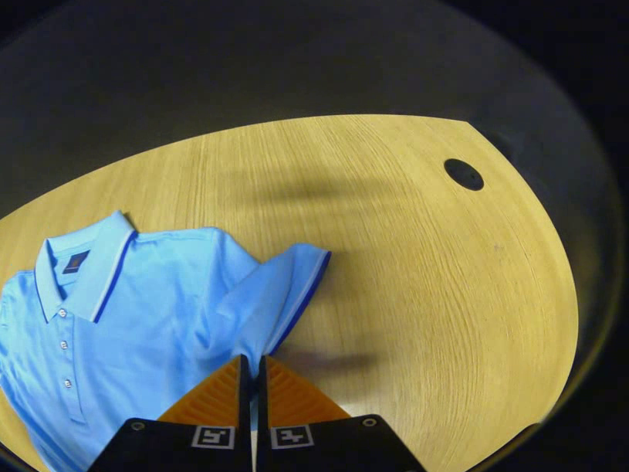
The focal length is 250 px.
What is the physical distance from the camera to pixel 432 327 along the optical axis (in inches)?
6.13

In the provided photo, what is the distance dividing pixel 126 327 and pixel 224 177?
18.1 centimetres

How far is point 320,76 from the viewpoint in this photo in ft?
0.74

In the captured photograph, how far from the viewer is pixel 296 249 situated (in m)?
0.17

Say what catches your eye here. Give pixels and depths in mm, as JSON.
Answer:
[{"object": "light blue polo shirt", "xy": [123, 317], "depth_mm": 139}, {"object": "table", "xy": [417, 278], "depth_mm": 176}]

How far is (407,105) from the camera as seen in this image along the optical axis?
289 millimetres

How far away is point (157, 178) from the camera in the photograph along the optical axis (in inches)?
9.03

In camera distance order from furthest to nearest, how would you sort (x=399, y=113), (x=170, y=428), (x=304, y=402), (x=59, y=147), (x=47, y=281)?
(x=399, y=113)
(x=59, y=147)
(x=47, y=281)
(x=304, y=402)
(x=170, y=428)

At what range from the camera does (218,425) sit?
6.2 centimetres

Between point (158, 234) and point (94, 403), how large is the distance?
0.18m

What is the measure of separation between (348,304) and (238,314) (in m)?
0.07

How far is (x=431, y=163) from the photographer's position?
25.2 cm

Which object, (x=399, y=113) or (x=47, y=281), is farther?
(x=399, y=113)

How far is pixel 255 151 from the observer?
0.25 metres

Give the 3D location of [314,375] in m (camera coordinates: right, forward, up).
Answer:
(0.006, 0.136, -0.099)

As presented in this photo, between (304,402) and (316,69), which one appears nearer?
(304,402)

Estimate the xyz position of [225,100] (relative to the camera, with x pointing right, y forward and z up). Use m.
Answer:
(-0.087, 0.230, 0.177)

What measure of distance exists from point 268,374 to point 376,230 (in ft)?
0.47
